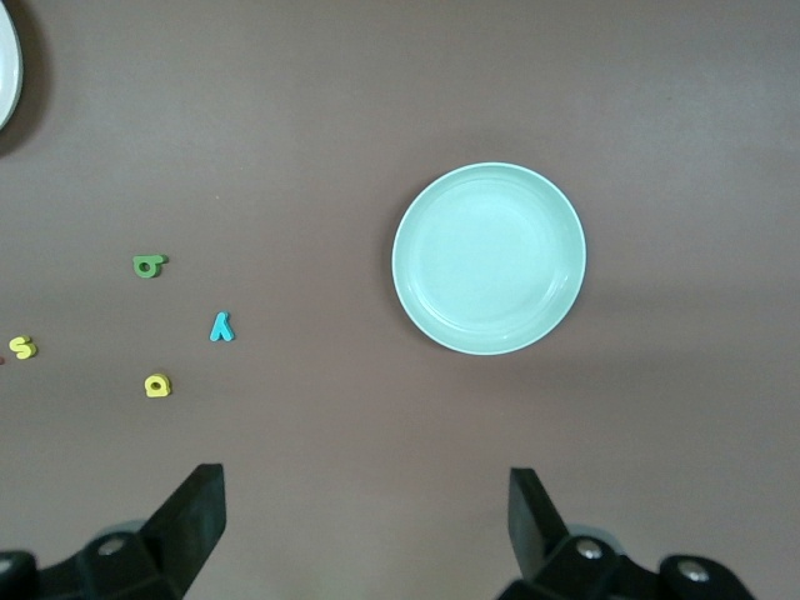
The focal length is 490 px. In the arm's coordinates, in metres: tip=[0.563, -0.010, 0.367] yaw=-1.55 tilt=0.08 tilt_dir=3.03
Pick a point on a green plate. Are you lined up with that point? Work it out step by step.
Green plate: pixel (490, 250)
Spot straight below the gripper: (393, 290)
Gap right in the picture ≈ 0.104 m
Gap up in the picture ≈ 0.043 m
Picture right, in the arm's axes = (cos(yaw), sin(yaw)) = (cos(-1.55), sin(-1.55)) = (0.021, -1.000)
Picture up, in the arm's axes = (-sin(yaw), cos(yaw)) = (1.000, 0.021)
Move = gap right * picture right + gap up * picture up = 0.104 * (0.021, -1.000) + 0.043 * (1.000, 0.021) = (0.045, -0.103) m
Target = tip + move = (0.563, -0.010) + (0.045, -0.103) = (0.608, -0.113) m
Length of the move = sqrt(0.045^2 + (-0.103)^2) = 0.112 m
Lined up (within 0.02 m)? 0.112 >= 0.02, so no
